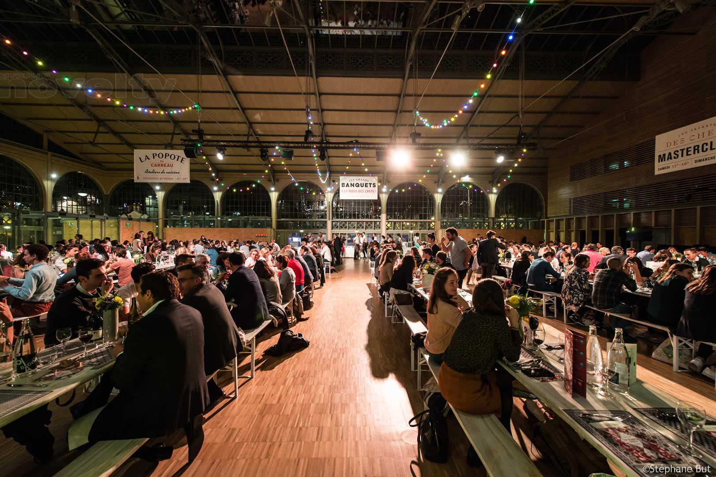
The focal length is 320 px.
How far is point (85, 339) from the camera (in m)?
2.305
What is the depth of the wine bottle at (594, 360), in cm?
182.1
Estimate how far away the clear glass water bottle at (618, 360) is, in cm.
173.7
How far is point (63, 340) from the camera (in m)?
2.131
